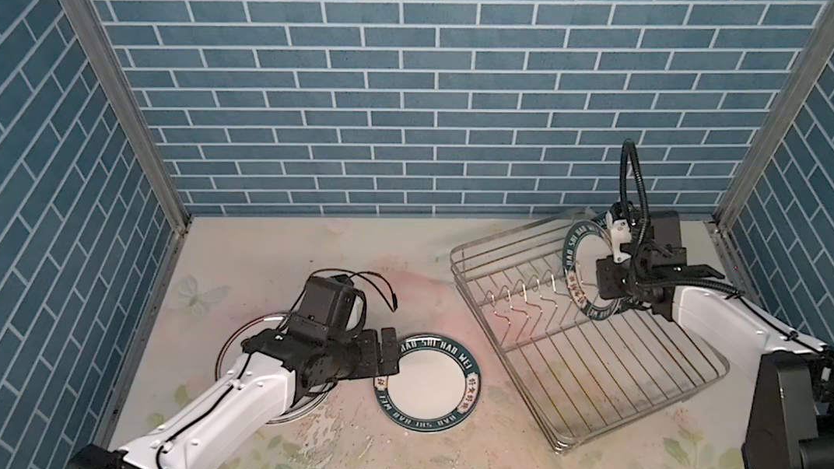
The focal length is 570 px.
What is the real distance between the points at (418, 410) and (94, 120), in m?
0.734
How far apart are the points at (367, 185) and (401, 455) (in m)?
0.571
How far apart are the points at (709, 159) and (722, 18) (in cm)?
30.4
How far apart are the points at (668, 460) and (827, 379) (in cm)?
41.2
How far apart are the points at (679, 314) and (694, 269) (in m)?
0.068
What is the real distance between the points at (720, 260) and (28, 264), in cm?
122.5
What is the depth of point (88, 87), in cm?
94.8
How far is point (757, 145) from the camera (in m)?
1.116
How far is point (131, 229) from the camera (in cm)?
109.2
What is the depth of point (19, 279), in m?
0.782
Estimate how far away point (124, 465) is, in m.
0.453
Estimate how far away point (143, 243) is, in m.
1.132
